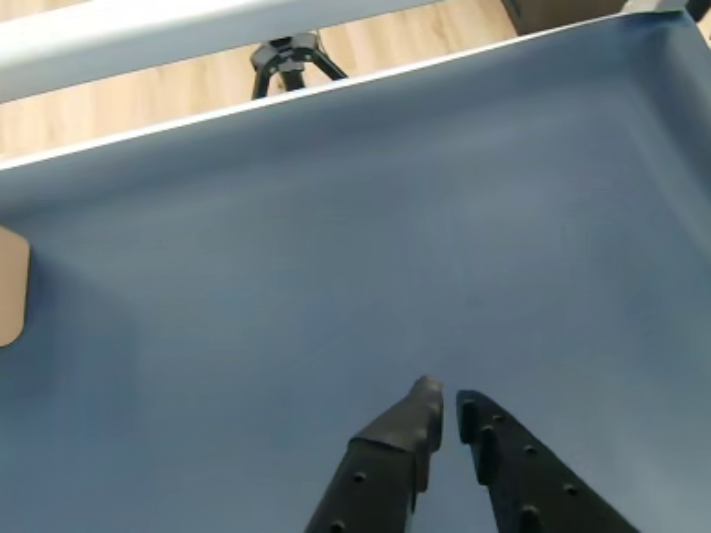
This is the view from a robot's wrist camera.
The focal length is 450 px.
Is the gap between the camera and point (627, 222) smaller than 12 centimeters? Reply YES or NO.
NO.
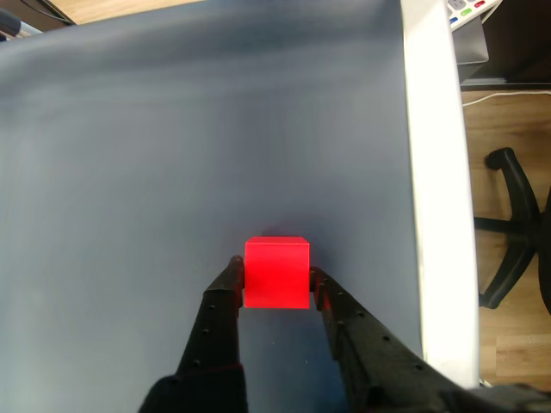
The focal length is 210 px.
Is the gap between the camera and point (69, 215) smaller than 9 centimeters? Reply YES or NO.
NO.
